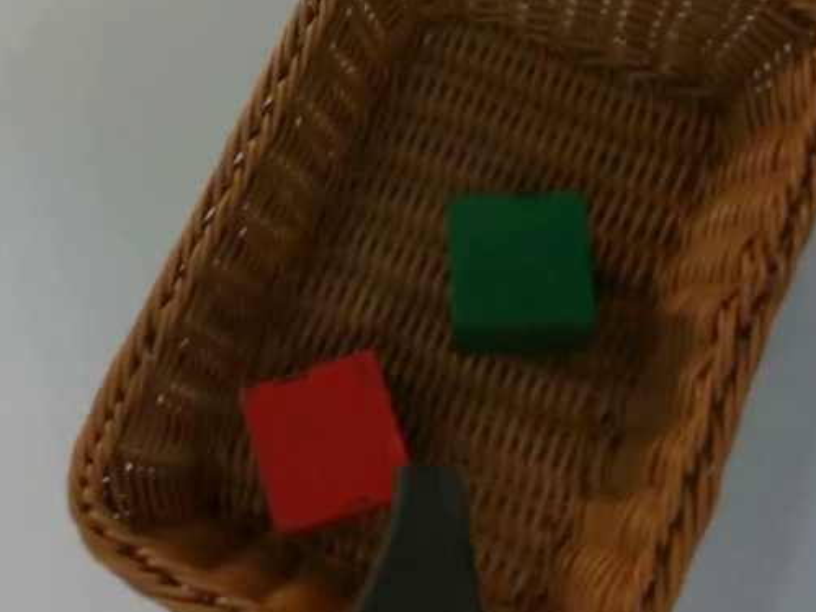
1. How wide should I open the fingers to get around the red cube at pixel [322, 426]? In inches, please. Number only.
1.9
